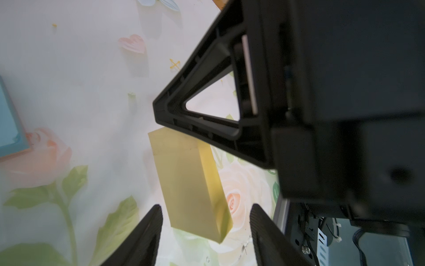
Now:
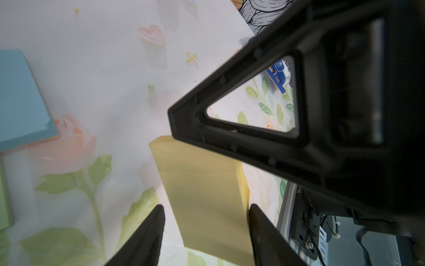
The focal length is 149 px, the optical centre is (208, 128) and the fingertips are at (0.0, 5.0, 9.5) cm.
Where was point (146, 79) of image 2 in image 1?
[126, 87]
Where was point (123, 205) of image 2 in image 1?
[99, 217]
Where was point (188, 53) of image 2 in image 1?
[172, 59]
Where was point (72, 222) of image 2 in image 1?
[42, 237]
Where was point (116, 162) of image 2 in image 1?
[92, 173]
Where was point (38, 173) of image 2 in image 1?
[8, 188]
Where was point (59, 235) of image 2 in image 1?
[29, 251]
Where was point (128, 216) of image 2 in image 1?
[104, 228]
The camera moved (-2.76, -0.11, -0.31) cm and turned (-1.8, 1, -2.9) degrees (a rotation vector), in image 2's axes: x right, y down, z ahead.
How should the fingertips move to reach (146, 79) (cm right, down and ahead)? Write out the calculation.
Match in image 1: (126, 87)
Lens distortion: small
With the camera's turn undone = (126, 87) rotated by (1.8, -1, 2.9) degrees = (124, 77)
Shift in x = 124 − 146 = -22 px
Pixels from centre = 124 − 208 = -84 px
Depth = (focal length × move right − pixels from centre × move ahead) / shift = (149 × (-2.76) − (-84) × (-0.31)) / (-22) = (-411.24 − 26.04) / (-22) = -437.28 / (-22) = 19.9 cm
Right of the camera ≈ -8.2 cm
Down from the camera ≈ -6.2 cm
Offset = (right, down, depth) − fingertips = (-8.2, -6.2, 19.9) − (0.0, 5.0, 9.5) = (-8.2, -11.2, 10.4) cm
Between the fingers? no
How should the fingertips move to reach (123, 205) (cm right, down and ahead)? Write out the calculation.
Match in image 1: (99, 217)
Lens distortion: small
With the camera's turn undone = (99, 217) rotated by (1.8, -1, 2.9) degrees = (93, 206)
Shift in x = 93 − 123 = -30 px
Pixels from centre = 93 − 208 = -115 px
Depth = (focal length × move right − pixels from centre × move ahead) / shift = (149 × (-2.76) − (-115) × (-0.31)) / (-30) = (-411.24 − 35.65) / (-30) = -446.89 / (-30) = 14.9 cm
Right of the camera ≈ -8.4 cm
Down from the camera ≈ 7.2 cm
Offset = (right, down, depth) − fingertips = (-8.4, 7.2, 14.9) − (0.0, 5.0, 9.5) = (-8.4, 2.2, 5.4) cm
Between the fingers? no
